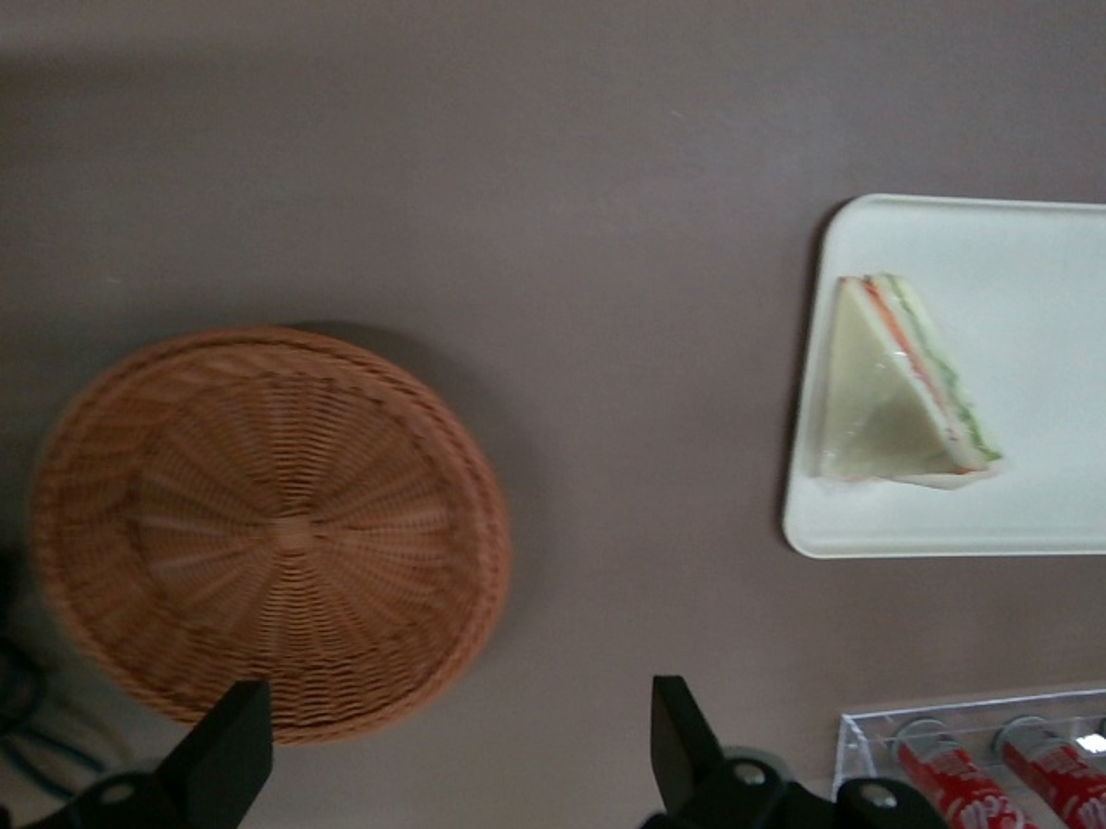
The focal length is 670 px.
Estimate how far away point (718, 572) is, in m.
0.52
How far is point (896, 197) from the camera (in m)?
0.45
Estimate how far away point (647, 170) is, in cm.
43.0
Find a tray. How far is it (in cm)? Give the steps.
Position in the image: (1020, 501)
Endpoints: (943, 199), (943, 555)
Size in pixels = 555 - 199 = 356 px
True size ≈ 27.2 cm
Distance from the camera = focal length * true size / size in pixels = 670 * 27.2 / 356 = 51.2 cm
